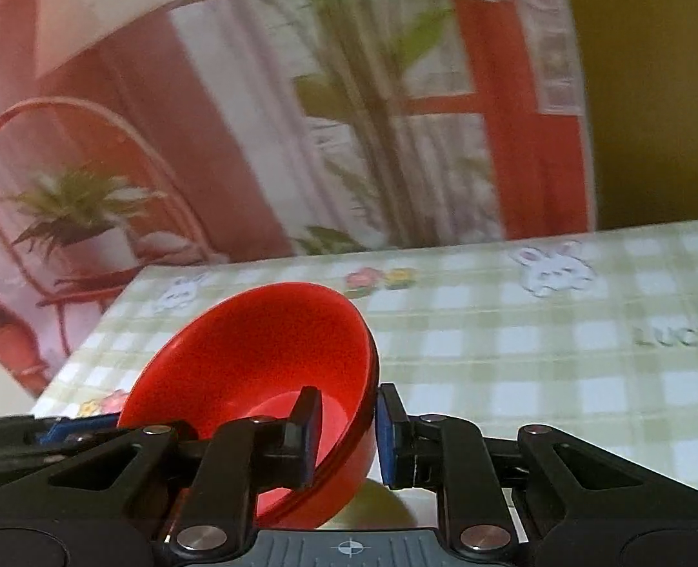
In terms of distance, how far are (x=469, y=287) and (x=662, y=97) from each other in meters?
0.32

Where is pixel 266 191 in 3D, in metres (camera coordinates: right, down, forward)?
(-0.106, -0.118, 0.608)

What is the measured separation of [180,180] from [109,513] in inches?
24.21

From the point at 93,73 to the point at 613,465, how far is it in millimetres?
636

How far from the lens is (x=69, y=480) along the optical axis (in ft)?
0.22

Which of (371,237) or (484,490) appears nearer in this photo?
(484,490)

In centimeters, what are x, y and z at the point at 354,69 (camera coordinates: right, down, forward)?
(0.6, -22.2, 47.0)

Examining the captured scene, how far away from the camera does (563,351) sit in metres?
0.36

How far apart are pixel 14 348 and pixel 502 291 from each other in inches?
40.51

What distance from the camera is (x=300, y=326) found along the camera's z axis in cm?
18.2

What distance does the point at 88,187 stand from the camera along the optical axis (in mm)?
634

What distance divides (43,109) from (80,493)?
2.200 feet

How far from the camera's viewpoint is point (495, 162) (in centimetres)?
49.7

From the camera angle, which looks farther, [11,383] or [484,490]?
[11,383]

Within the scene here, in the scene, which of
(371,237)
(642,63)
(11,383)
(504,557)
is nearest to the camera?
(504,557)

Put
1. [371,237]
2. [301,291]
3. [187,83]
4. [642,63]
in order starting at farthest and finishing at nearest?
[371,237], [187,83], [642,63], [301,291]

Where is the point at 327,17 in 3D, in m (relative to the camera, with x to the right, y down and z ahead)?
(-0.021, -0.267, 0.434)

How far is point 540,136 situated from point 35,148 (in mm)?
675

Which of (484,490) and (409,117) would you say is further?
(409,117)

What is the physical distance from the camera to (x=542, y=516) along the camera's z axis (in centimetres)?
6.8

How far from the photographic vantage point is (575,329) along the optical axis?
376 millimetres

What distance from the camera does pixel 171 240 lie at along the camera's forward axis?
0.70 meters

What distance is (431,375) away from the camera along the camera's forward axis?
1.282ft
